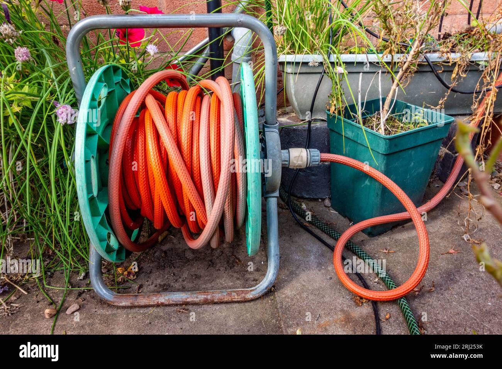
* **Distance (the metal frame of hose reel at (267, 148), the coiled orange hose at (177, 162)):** 14 cm
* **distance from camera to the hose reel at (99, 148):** 65 cm
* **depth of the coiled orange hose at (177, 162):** 62 cm
